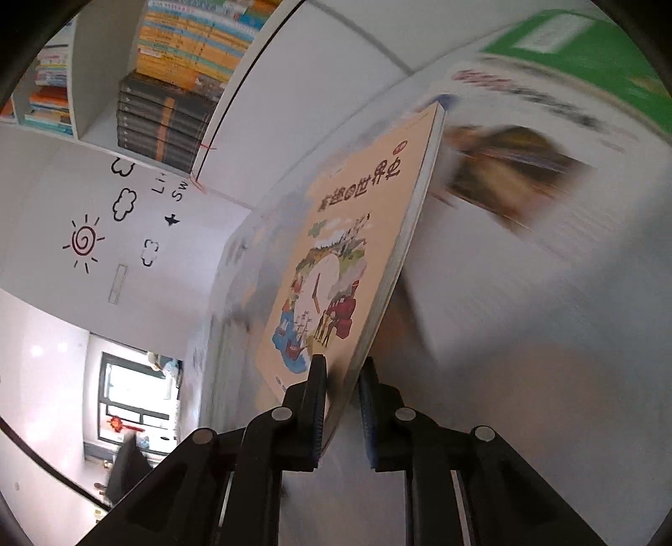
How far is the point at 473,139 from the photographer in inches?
5.11

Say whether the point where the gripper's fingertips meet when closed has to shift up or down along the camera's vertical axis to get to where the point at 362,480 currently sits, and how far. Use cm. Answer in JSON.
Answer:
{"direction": "down", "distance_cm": 6.8}

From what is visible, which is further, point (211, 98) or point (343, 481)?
point (211, 98)

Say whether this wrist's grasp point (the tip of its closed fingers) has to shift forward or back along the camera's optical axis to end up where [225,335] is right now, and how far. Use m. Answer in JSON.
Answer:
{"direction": "forward", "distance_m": 0.185}

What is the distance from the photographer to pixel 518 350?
0.08 m

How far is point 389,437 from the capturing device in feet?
0.23

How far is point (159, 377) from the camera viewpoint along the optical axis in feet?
8.95

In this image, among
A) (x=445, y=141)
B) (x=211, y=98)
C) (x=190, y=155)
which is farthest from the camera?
(x=190, y=155)

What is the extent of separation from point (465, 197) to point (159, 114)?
534 mm

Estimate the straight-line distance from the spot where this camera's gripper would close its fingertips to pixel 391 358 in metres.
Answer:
0.03

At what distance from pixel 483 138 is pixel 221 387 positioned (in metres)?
0.36

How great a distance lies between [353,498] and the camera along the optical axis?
0.377ft

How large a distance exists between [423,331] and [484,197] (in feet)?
0.26

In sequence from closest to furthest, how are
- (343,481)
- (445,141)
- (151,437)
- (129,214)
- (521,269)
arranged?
(521,269), (343,481), (445,141), (129,214), (151,437)

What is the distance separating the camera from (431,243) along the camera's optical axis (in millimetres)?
138

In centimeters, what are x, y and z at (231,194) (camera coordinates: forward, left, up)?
(49.2, 23.1, 21.6)

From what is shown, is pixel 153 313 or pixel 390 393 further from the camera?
pixel 153 313

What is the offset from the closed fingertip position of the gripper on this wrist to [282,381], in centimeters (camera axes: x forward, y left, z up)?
(4.4, 4.1, -2.5)

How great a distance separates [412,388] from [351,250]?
87 millimetres

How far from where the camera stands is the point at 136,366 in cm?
252.3

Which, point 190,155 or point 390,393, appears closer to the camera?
point 390,393

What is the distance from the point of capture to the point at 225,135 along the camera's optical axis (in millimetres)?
332

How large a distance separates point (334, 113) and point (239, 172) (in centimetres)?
23.0

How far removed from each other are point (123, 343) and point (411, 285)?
169.7 centimetres

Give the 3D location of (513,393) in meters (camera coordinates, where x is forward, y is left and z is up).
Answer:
(0.078, -0.069, -0.039)

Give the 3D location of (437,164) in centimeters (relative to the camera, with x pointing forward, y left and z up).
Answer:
(15.3, -6.8, 9.0)

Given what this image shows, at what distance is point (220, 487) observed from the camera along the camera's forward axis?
55 mm
